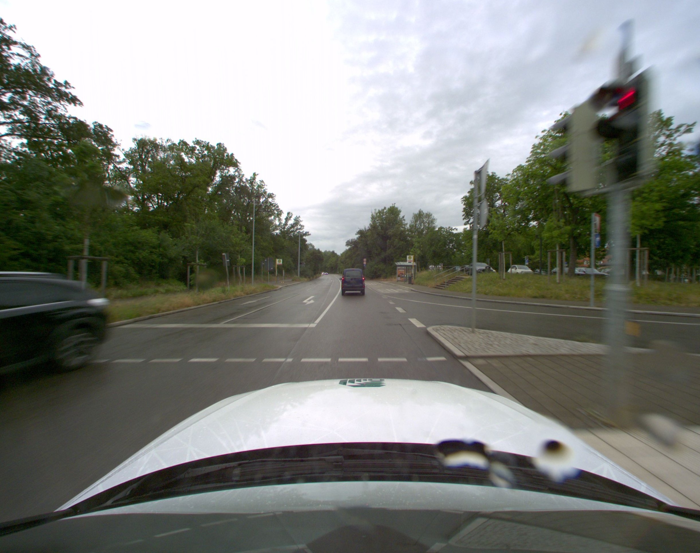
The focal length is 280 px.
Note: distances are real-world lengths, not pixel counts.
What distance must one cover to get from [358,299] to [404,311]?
17.6ft

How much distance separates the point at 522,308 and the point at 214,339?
1070 centimetres

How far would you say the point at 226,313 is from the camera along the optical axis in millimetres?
11009

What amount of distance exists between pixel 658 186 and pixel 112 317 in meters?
23.5

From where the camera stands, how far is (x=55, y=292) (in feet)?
18.7

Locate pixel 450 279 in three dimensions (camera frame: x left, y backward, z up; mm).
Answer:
(-9038, -24486, -297)

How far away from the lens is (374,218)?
6319 cm

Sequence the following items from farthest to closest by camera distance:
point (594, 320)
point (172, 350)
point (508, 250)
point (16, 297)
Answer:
point (508, 250)
point (594, 320)
point (172, 350)
point (16, 297)

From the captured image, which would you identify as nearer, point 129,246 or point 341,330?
point 341,330

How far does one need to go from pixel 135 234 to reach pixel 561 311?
89.3ft

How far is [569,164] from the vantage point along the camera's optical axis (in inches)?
114

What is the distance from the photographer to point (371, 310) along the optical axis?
10.9m

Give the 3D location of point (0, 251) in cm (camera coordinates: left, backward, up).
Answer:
(1440, -1189, 104)

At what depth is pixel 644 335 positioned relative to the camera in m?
6.08

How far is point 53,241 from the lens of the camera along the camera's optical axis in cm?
1454

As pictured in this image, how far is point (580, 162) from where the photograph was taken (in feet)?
9.36

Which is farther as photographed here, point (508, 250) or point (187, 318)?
point (508, 250)

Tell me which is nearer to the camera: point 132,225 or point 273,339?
point 273,339

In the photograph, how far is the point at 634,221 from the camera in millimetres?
13331

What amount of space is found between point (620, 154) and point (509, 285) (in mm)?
15770

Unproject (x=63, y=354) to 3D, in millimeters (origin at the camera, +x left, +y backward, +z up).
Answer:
(4510, -4543, -1220)

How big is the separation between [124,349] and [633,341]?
10.4m

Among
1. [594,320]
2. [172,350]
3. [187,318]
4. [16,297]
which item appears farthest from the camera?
[187,318]
